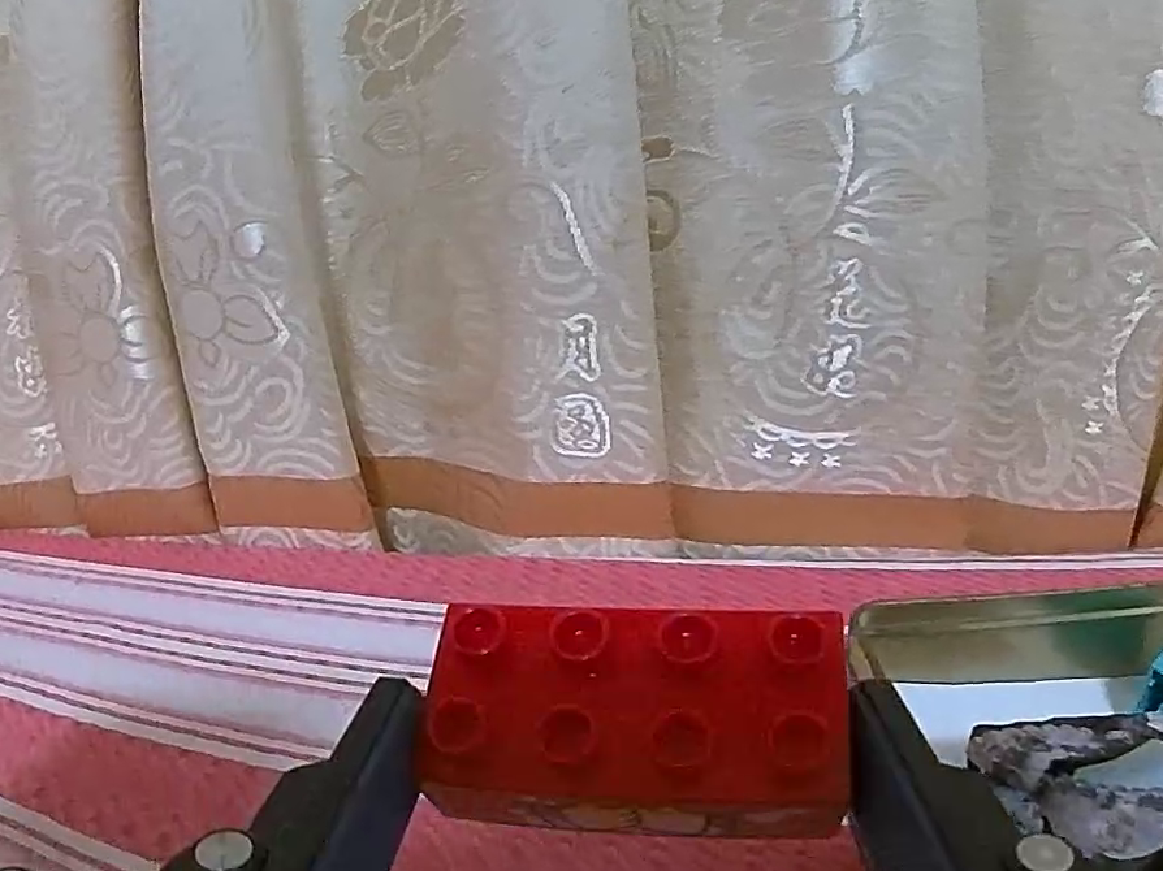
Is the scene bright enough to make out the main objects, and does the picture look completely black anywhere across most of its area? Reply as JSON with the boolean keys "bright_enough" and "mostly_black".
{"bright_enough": true, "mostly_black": false}
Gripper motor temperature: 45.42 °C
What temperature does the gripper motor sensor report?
45.42 °C
How long is the red studded brick at (636,715) in actual size in metres?
roughly 0.059 m
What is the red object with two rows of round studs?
A toy building brick
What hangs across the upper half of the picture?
It is a pale patterned curtain with an orange-brown band near its hem.
Camera-to-red studded brick at (636,715) range in metres?
roughly 0.106 m
